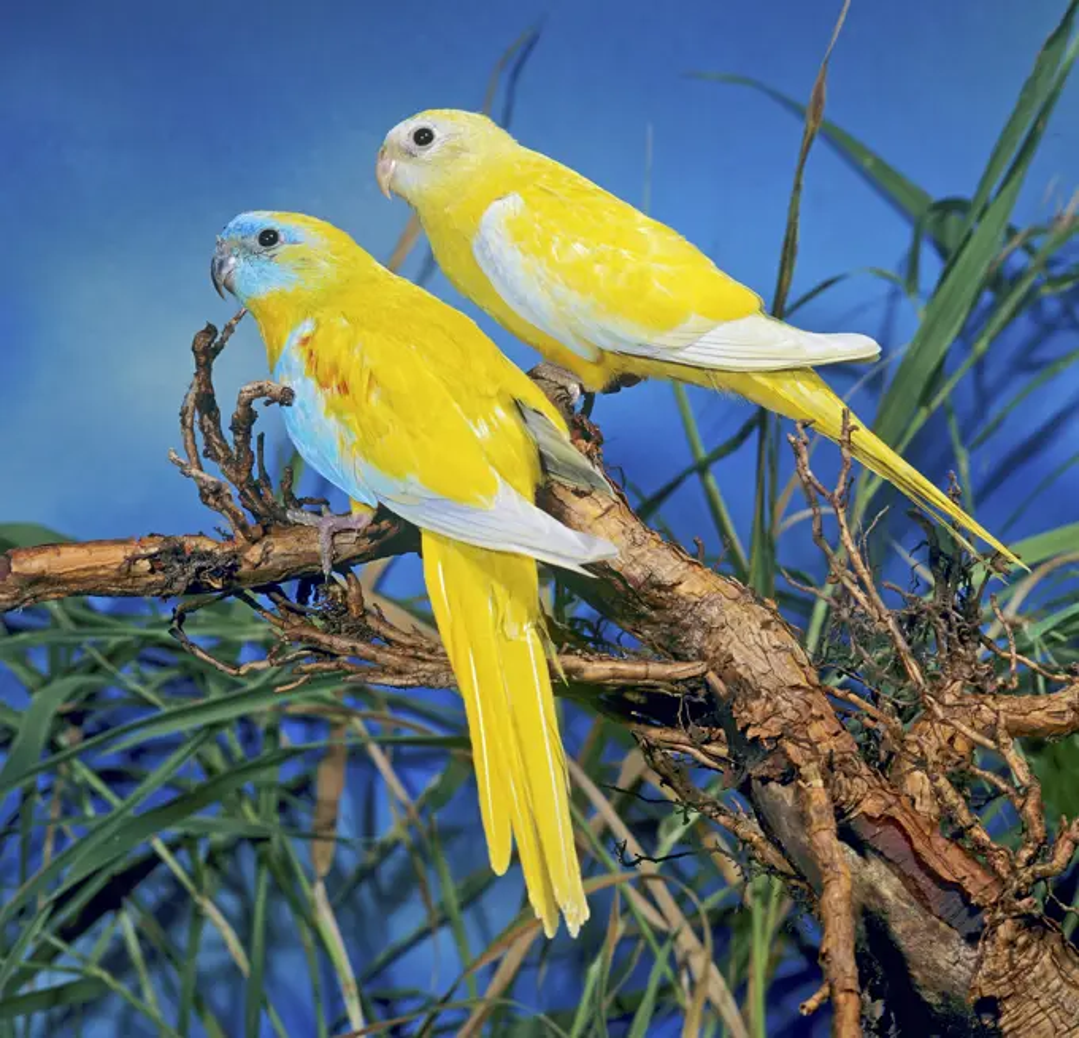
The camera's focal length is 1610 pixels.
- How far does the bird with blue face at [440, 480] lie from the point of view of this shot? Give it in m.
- 0.408 meters
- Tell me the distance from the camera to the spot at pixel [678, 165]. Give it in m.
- 0.515 meters
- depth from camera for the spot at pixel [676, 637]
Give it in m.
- 0.399 meters
